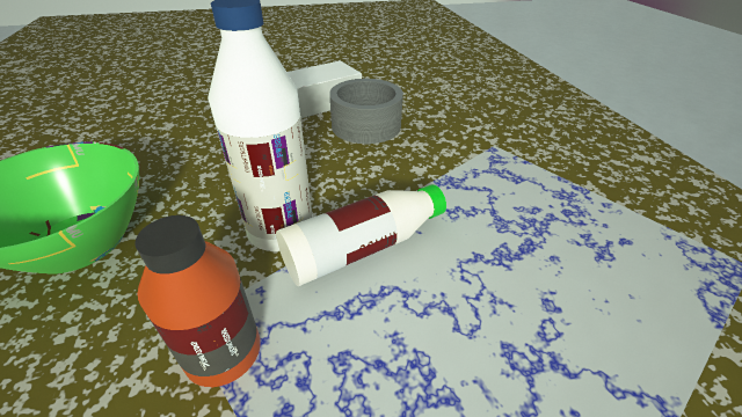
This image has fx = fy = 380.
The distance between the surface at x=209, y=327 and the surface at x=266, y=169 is 12 centimeters.
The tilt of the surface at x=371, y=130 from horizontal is 90 degrees.
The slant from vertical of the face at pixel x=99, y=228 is 23 degrees.
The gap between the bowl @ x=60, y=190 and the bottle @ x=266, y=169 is 8 centimeters.
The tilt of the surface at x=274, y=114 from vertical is 0 degrees.
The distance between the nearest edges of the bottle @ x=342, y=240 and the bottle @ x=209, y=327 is 4 centimeters.
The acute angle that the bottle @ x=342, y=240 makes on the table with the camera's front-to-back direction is 59 degrees.
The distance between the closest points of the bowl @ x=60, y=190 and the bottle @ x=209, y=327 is 10 centimeters.
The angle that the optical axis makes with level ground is 41 degrees.
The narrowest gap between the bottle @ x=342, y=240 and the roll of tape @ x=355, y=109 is 14 centimeters.
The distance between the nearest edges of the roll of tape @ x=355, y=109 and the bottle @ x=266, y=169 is 14 centimeters.
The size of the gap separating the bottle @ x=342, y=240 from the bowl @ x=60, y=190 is 12 centimeters.
